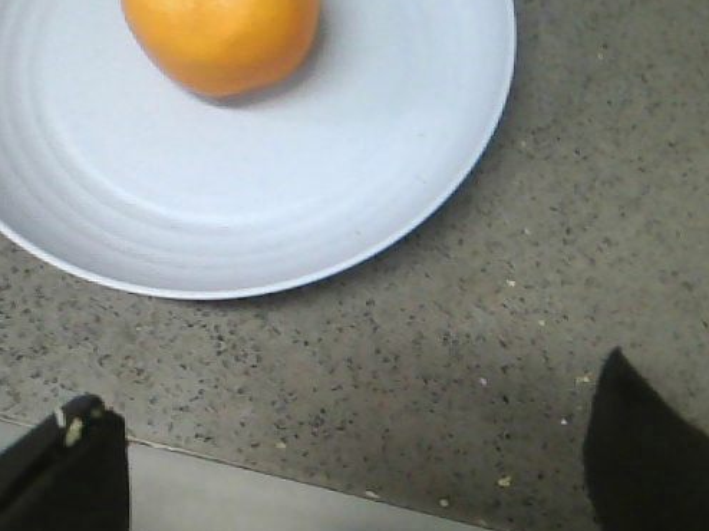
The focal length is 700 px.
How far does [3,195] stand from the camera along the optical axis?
25.5 cm

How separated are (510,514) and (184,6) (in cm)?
21.0

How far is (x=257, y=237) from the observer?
10.60 inches

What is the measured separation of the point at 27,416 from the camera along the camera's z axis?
0.252 m

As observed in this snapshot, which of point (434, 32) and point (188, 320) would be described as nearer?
point (188, 320)

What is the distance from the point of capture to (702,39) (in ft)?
1.026

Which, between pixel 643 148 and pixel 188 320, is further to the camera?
pixel 643 148

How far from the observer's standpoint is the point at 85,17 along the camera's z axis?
0.986 ft

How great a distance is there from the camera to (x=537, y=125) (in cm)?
29.7

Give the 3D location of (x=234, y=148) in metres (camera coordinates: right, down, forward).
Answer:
(-0.049, -0.047, 0.284)

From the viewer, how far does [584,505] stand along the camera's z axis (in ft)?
0.830

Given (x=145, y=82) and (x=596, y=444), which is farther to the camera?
(x=145, y=82)

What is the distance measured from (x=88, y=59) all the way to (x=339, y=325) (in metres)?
0.155

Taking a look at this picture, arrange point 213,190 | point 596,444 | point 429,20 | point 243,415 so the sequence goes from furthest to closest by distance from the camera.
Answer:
point 429,20 > point 213,190 > point 243,415 > point 596,444

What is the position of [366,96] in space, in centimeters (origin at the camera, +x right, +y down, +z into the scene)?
(0.5, -7.0, 29.2)

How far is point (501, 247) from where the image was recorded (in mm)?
279

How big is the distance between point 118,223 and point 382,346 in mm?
110

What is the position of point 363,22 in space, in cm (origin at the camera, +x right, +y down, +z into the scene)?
(0.4, -10.5, 30.3)

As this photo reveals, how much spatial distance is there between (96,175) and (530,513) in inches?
8.05

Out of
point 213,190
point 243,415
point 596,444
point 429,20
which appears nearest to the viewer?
point 596,444

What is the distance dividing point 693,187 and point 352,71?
0.483ft

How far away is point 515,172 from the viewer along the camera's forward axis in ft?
0.950

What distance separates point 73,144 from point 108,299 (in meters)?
0.066
